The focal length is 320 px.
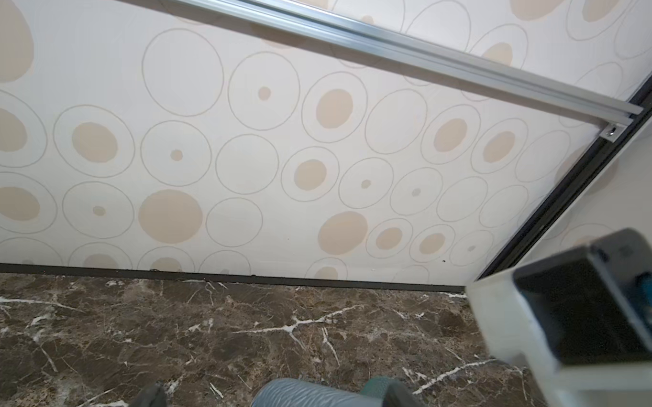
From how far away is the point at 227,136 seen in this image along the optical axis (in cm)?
48.0

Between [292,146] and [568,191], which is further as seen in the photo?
[568,191]

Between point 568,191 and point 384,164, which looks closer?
point 384,164

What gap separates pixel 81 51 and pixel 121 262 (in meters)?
0.332

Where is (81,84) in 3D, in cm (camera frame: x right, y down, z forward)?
(-31.5, -14.4, 37.3)

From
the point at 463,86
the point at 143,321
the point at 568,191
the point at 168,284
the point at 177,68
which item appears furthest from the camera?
the point at 568,191

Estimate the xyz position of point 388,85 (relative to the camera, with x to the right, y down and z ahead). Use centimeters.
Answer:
(8.7, -16.6, 52.3)

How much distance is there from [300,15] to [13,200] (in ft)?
1.577

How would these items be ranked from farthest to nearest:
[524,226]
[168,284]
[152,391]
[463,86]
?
[524,226] → [463,86] → [168,284] → [152,391]

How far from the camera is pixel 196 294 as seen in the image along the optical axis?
1.734 ft

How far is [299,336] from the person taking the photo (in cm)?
54.4

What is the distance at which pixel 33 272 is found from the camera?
0.438 metres

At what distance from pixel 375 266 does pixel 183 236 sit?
428 millimetres

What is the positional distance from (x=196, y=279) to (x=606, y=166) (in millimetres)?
811

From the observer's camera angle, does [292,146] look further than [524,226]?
No

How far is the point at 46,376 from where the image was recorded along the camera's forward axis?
13.50 inches

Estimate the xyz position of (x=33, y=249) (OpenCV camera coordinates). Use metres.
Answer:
(-0.487, 0.071, 0.457)

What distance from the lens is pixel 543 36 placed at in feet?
1.835

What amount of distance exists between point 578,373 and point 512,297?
0.078 ft

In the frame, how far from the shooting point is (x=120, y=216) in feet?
1.588

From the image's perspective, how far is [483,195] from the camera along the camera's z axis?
72.8 centimetres

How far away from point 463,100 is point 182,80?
444 mm

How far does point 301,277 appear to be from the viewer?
2.292 feet
